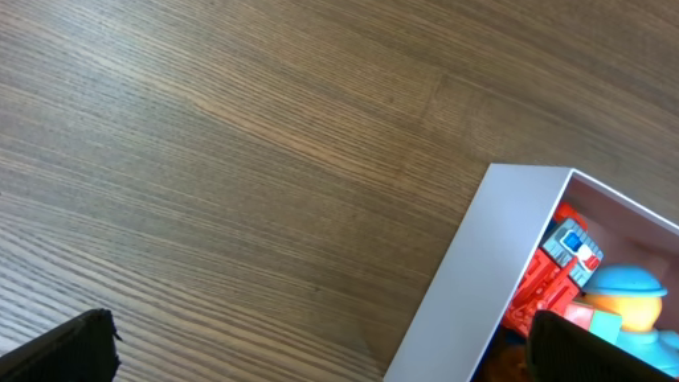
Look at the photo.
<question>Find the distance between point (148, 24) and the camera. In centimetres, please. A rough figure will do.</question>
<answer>29 cm.</answer>
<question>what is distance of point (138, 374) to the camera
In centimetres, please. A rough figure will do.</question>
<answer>31 cm.</answer>
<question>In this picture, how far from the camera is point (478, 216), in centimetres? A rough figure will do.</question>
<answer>32 cm.</answer>
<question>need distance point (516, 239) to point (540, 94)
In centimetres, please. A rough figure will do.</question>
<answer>14 cm.</answer>
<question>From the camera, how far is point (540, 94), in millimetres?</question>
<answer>343 mm.</answer>
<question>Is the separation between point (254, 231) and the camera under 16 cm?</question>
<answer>No.</answer>
